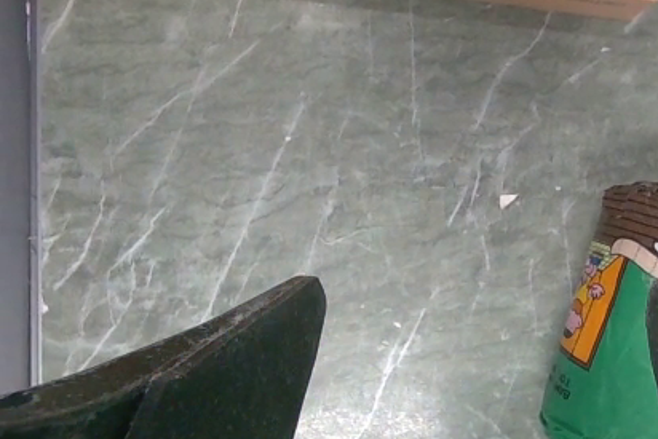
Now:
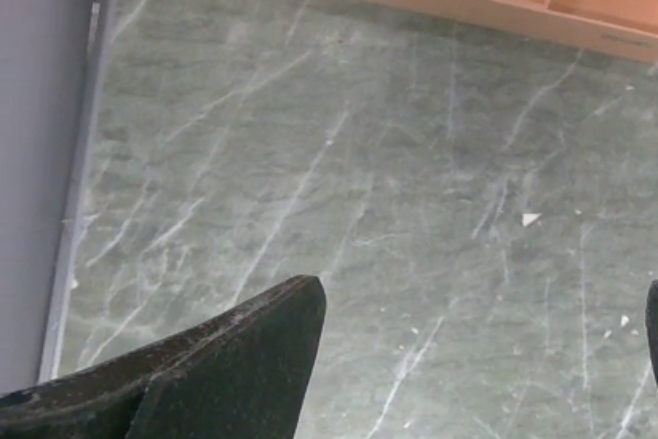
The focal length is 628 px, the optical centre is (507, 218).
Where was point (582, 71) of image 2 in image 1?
[551, 36]
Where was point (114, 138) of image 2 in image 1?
[61, 155]
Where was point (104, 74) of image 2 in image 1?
[41, 87]
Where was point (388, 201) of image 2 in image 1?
[357, 195]
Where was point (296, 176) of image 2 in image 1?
[258, 177]
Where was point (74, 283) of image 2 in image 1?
[44, 307]
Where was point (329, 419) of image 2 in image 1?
[320, 418]
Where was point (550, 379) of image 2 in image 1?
[540, 361]
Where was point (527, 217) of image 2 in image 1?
[505, 199]
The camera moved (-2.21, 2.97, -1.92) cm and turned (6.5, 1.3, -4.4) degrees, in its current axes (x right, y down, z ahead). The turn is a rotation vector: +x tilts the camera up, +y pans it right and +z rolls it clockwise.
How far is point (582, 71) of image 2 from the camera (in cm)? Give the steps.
In image 1: (551, 36)
Lens distortion: small
Corrected for the turn = (551, 36) rotated by (-6.5, -1.3, 4.4) degrees = (547, 114)
Parallax in y = 114 − 71 = 43 px
Pixels from centre = 114 − 218 = -104 px
Depth = (focal length × move down − pixels from centre × move ahead) / parallax = (628 × 2.97 − (-104) × (-1.92)) / 43 = (1865.16 − 199.68) / 43 = 1665.48 / 43 = 38.7 cm
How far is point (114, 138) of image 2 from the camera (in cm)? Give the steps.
In image 1: (61, 155)
Lens distortion: too large to triangulate
Estimated depth ≈ 34.0 cm
